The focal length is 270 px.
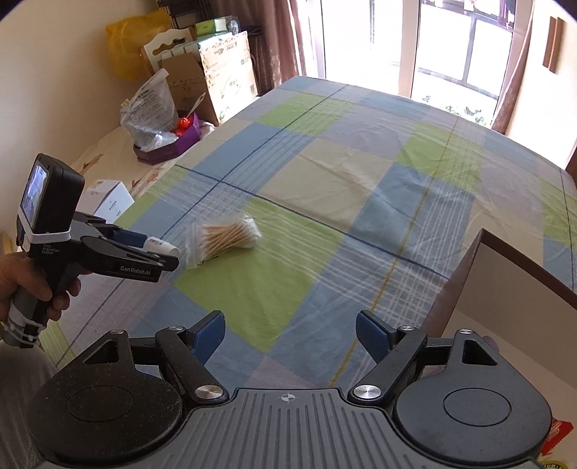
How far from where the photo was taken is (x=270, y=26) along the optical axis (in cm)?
110.9

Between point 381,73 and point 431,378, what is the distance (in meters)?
1.834

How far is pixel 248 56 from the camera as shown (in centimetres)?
111.4

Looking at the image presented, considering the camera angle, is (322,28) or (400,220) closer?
(400,220)

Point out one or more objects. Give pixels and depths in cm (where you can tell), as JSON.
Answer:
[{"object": "brown box", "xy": [505, 281], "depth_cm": 17.5}, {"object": "bottle", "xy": [162, 246]}, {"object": "swab bag", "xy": [225, 238], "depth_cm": 31.5}]

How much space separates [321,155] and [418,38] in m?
1.375

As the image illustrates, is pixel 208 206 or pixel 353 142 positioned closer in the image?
pixel 208 206

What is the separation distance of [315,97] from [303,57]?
43.35 inches

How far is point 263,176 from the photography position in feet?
1.315

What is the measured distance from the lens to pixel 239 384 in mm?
233

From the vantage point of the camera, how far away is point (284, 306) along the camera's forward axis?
10.93 inches

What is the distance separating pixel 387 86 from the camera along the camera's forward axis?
141.0 cm

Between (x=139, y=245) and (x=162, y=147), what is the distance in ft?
2.568

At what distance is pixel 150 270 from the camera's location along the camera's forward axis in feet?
0.751

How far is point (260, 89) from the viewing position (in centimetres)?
141.2

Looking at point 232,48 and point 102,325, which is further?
point 232,48

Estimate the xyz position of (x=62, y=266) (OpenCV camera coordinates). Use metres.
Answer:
(-0.189, 0.014, 0.169)

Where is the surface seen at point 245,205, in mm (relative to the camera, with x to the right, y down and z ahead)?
(-59, -63, 369)
